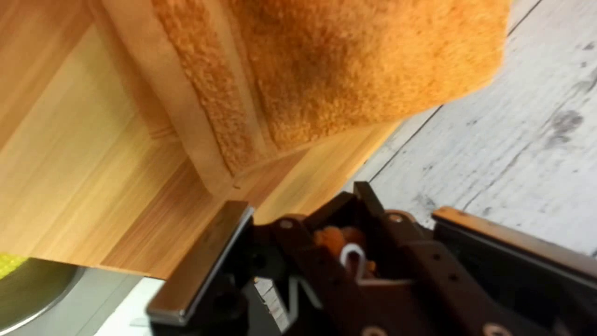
Give me the range from the camera to the metal bowl at pixel 44,285. Roughly is fine. Write numbers in words. Answer: twenty-three centimetres
Say the depth of the wooden tabletop at pixel 79,154. Roughly is fine. Write numbers in words. Answer: thirteen centimetres
What's the camera depth reading for the grey plank wall at pixel 495,163? Roughly is fine. Write numbers in words. Answer: nineteen centimetres
